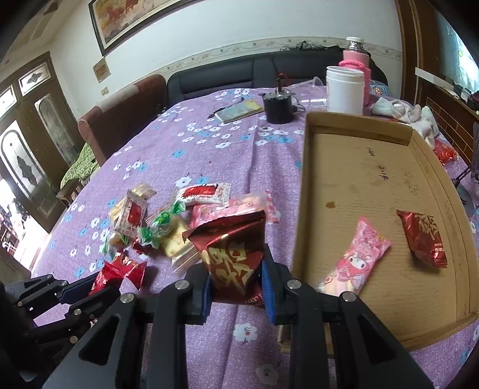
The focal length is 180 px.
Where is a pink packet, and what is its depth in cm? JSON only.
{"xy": [255, 201], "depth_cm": 18.8}
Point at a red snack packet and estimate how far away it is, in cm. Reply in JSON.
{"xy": [230, 245], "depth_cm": 9.6}
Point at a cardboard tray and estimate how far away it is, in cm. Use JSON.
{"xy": [371, 168], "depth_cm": 19.7}
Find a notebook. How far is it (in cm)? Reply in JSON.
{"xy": [248, 107], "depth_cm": 41.6}
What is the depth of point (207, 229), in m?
0.099
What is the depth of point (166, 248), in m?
0.181
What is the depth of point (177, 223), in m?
0.200
